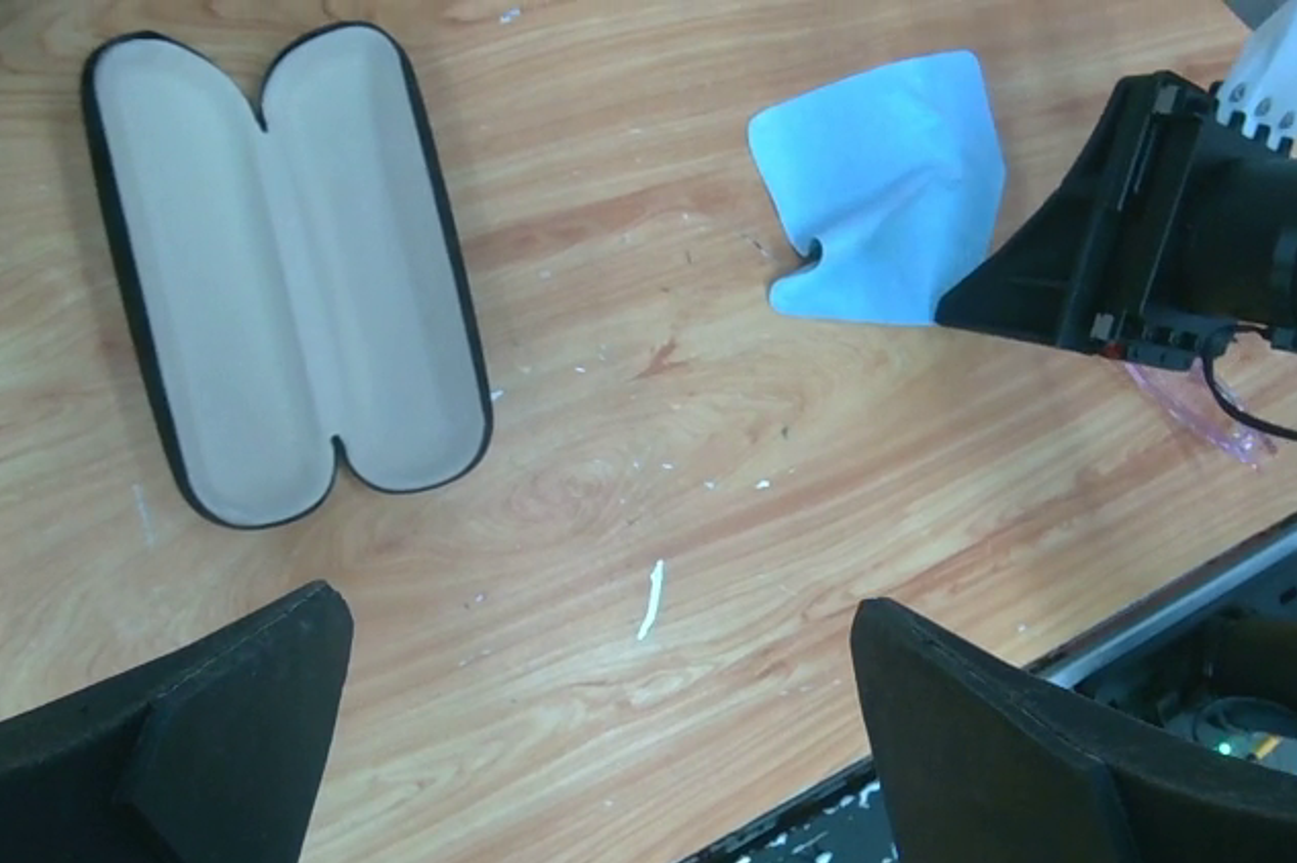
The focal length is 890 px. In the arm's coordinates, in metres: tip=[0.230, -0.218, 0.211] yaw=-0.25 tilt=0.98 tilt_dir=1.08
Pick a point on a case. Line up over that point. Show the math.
Case: at (275, 205)
Where the gripper would land: (422, 573)
Gap right in the image: about -0.059 m
Gap up in the image: about 0.130 m
Image right, in the arm's axes = (cos(yaw), sin(yaw)) = (cos(-0.25), sin(-0.25)) = (0.969, -0.247)
Image up, in the arm's axes = (-sin(yaw), cos(yaw)) = (0.247, 0.969)
Move = gap right * image right + gap up * image up = -0.059 * (0.969, -0.247) + 0.130 * (0.247, 0.969) = (-0.025, 0.141) m
Goal = tip + move = (0.230, -0.218) + (-0.025, 0.141) = (0.205, -0.077) m
Length of the move = sqrt((-0.025)^2 + 0.141^2) = 0.143 m
Lined up already (within 0.02 m)? 0.143 >= 0.02, so no
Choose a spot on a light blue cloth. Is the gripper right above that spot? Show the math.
Light blue cloth: at (876, 152)
Where the gripper would land: (422, 573)
Gap right in the image: about 0.201 m
Gap up in the image: about 0.198 m
Image right, in the arm's axes = (cos(yaw), sin(yaw)) = (cos(-0.25), sin(-0.25)) = (0.969, -0.247)
Image up, in the arm's axes = (-sin(yaw), cos(yaw)) = (0.247, 0.969)
Move = gap right * image right + gap up * image up = 0.201 * (0.969, -0.247) + 0.198 * (0.247, 0.969) = (0.244, 0.142) m
Goal = tip + move = (0.230, -0.218) + (0.244, 0.142) = (0.474, -0.076) m
Length of the move = sqrt(0.244^2 + 0.142^2) = 0.282 m
Lined up (within 0.02 m)? 0.282 >= 0.02, so no
